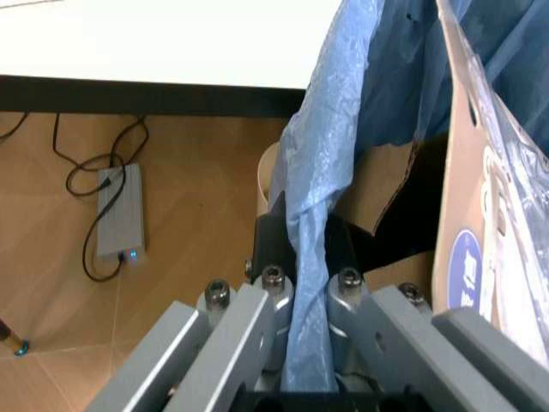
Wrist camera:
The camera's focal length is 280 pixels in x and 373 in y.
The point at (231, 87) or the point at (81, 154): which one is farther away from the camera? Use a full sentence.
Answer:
Between the point at (231, 87) and the point at (81, 154), the one lying at greater depth is the point at (81, 154).
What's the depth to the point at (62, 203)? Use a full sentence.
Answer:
From the lens, the point at (62, 203) is about 36.5 inches away.
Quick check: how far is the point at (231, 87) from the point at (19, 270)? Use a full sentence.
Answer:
The actual distance between the point at (231, 87) and the point at (19, 270) is close to 38.6 inches.
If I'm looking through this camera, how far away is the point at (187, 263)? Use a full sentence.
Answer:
The range from the camera to the point at (187, 263) is 36.6 inches.
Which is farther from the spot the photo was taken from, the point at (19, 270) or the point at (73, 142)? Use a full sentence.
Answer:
Of the point at (19, 270) and the point at (73, 142), the more distant from the viewpoint is the point at (73, 142).
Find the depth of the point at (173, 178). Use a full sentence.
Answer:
The depth at the point at (173, 178) is 40.8 inches.
